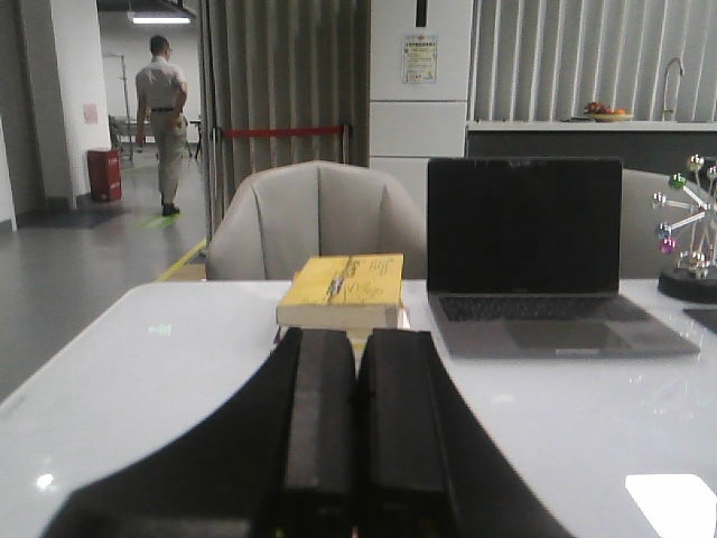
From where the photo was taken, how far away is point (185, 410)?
1.780 feet

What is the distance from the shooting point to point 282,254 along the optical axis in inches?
45.40

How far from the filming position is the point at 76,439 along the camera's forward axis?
1.630ft

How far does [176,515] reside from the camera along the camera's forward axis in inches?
2.47

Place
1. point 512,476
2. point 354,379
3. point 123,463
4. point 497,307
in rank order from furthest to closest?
1. point 497,307
2. point 123,463
3. point 354,379
4. point 512,476

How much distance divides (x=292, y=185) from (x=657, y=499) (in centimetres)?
87.0

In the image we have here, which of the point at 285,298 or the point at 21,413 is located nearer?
the point at 21,413

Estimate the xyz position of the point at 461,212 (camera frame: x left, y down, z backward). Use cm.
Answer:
(-15.3, -5.1, -82.9)

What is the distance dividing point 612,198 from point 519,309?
0.239 m

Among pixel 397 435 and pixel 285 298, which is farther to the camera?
pixel 285 298

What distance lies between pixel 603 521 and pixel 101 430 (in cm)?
42.5

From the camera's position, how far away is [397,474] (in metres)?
0.075

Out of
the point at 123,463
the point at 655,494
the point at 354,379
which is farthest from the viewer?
the point at 123,463

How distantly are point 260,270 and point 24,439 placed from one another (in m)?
0.665

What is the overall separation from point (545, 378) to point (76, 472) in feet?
1.513

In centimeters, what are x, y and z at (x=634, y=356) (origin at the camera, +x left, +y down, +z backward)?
(-32.5, 13.0, -65.7)

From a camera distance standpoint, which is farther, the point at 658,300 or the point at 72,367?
the point at 658,300

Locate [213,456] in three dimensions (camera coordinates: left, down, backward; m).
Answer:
(0.020, 0.029, -0.076)

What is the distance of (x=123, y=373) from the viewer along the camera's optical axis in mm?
616

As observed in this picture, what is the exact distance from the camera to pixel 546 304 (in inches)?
31.81

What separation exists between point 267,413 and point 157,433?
1.547 feet

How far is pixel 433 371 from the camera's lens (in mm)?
102

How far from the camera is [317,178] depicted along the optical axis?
3.843 feet
